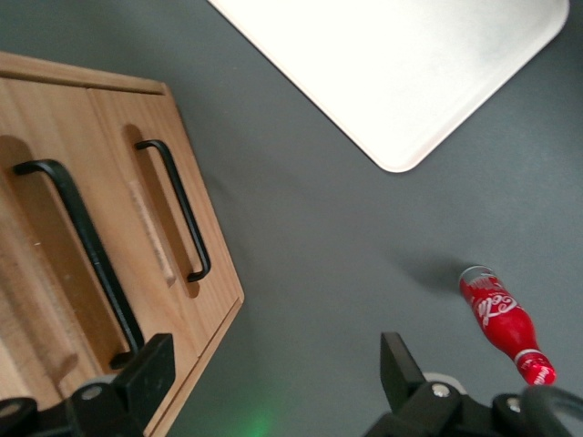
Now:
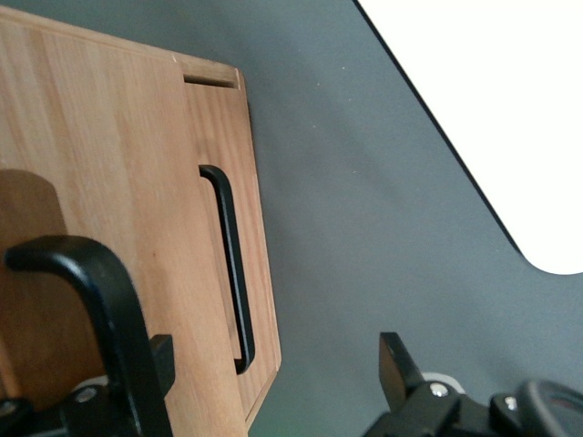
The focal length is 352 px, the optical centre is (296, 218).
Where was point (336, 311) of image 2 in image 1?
[273, 243]
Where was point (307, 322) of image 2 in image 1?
[255, 259]
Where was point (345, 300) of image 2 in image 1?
[277, 233]
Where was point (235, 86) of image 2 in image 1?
[164, 94]
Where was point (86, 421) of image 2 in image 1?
on the gripper
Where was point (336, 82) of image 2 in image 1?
[232, 78]
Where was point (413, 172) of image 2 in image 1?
[297, 128]
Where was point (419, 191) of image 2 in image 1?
[304, 140]
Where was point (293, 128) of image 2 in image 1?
[211, 116]
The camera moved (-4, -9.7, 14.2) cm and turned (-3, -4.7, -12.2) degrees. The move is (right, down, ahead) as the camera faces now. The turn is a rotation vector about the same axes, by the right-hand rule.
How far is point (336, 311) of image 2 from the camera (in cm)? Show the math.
Same point in image 1: (273, 243)
Lens distortion: small
Without the rotation = (273, 243) rotated by (3, 4.7, 12.2) degrees = (299, 222)
Disparity in y = 222 - 311 = -89 px
Pixels from centre = 222 - 218 = 4 px
Depth = (focal length · move down - pixels from centre · move ahead) / disparity = (352 · (-9.7) - 4 · 14.2) / (-89) = (-3414.4 - 56.8) / (-89) = -3471.2 / (-89) = 39.0 cm
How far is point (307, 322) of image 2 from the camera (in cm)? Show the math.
Same point in image 1: (255, 259)
Lens distortion: small
Without the rotation = (255, 259) rotated by (3, 4.7, 12.2) degrees = (278, 234)
Disparity in y = 234 - 322 = -88 px
Pixels from centre = 234 - 218 = 16 px
Depth = (focal length · move down - pixels from centre · move ahead) / disparity = (352 · (-9.7) - 16 · 14.2) / (-88) = (-3414.4 - 227.2) / (-88) = -3641.6 / (-88) = 41.4 cm
